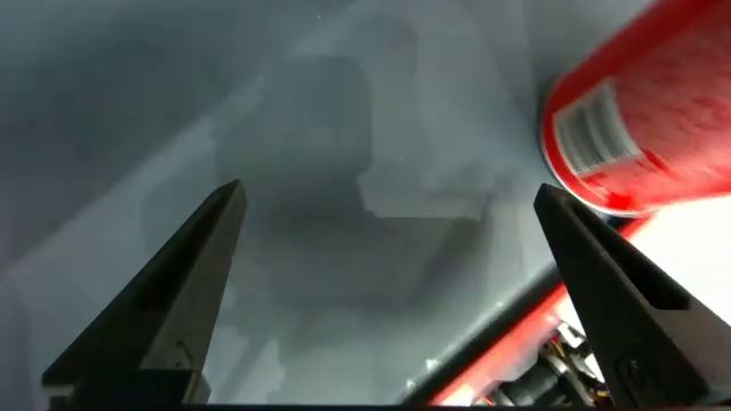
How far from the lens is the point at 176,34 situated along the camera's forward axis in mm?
181

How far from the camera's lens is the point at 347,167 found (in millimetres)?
174

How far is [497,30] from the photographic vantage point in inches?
6.83

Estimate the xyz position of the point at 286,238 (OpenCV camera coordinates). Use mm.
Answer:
(-35, 12, 170)

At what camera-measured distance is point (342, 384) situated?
164mm

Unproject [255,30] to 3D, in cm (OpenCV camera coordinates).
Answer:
(-5.2, -8.7, 18.1)

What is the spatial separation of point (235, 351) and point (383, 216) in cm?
8.7

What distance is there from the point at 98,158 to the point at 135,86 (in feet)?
0.12

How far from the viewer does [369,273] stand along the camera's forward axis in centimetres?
16.9

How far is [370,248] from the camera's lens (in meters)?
0.17

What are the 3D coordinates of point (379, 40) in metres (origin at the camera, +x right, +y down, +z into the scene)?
(0.007, -0.080, 0.177)

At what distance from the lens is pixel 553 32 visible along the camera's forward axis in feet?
0.57

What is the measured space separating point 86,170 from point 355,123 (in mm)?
125

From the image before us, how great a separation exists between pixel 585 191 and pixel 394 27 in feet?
0.36

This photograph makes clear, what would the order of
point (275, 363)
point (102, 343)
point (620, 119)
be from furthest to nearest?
1. point (275, 363)
2. point (620, 119)
3. point (102, 343)

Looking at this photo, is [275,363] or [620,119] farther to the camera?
[275,363]

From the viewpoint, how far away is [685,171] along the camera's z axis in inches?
4.54

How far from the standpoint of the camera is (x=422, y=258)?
0.557 feet

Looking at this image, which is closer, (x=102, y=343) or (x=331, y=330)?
(x=102, y=343)

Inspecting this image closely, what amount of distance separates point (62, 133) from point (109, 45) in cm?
4.7

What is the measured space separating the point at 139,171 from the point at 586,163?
19.1 centimetres

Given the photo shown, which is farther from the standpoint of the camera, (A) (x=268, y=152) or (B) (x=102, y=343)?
(A) (x=268, y=152)

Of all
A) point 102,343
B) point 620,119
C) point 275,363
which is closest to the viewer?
point 102,343
